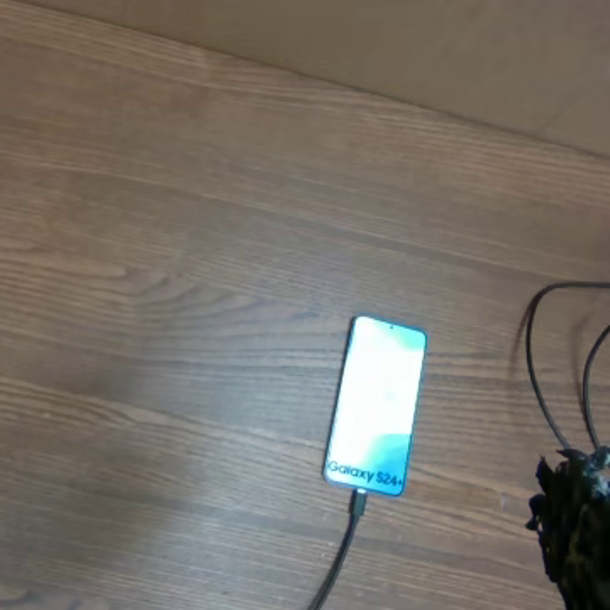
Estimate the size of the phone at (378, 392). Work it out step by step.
Real size: about 15.6 cm
Edge pixels: (362, 489), (390, 323)
Size in pixels = sqrt((390 - 362)^2 + (489 - 323)^2) = 168 px
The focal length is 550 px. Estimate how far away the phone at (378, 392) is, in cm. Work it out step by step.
Distance from the camera = focal length * real size / size in pixels = 550 * 15.6 / 168 = 51.1 cm
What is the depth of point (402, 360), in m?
0.53
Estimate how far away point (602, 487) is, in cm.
8.3
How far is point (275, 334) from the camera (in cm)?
52.2
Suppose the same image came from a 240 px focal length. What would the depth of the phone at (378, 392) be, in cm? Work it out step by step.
Distance from the camera = focal length * real size / size in pixels = 240 * 15.6 / 168 = 22.3 cm
